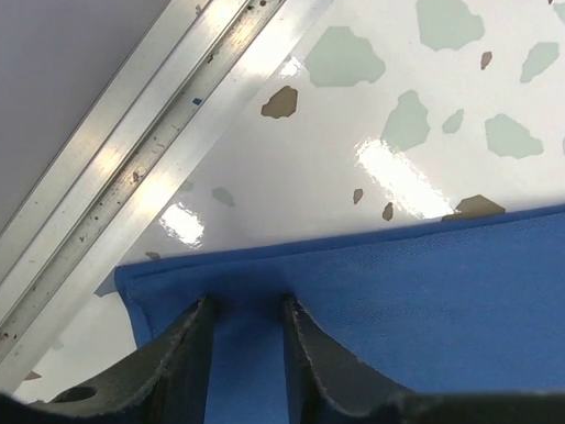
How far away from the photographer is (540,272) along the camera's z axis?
14.3cm

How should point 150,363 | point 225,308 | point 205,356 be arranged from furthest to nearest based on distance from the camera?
point 225,308 → point 205,356 → point 150,363

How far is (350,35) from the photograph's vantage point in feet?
0.43

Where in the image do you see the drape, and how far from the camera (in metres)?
(464, 316), 0.146 metres

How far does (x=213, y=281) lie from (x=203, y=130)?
50 millimetres

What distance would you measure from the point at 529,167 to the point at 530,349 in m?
0.06

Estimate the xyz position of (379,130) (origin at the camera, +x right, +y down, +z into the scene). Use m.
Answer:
(0.030, -0.026, 0.136)

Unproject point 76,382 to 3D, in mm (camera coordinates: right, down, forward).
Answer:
(-76, 63, 152)

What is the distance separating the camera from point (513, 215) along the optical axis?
0.457 ft

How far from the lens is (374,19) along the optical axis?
0.429 ft

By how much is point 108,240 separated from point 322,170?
3.05 inches

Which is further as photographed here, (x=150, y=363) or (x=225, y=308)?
(x=225, y=308)

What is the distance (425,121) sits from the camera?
0.444 ft

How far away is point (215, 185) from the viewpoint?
0.14 metres

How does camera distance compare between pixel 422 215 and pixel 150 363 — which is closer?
pixel 150 363

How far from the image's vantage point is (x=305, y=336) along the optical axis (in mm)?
104

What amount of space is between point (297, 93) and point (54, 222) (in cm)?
9.7

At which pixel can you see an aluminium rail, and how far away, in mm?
(135,152), 147 mm

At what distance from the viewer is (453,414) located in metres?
0.03
